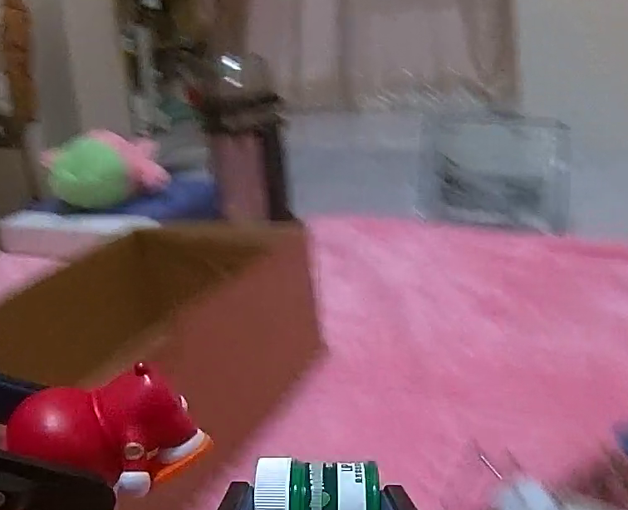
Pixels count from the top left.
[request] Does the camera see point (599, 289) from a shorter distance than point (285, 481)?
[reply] no
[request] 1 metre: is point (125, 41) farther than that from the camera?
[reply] yes
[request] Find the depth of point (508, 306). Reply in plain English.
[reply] 0.63 metres from the camera.
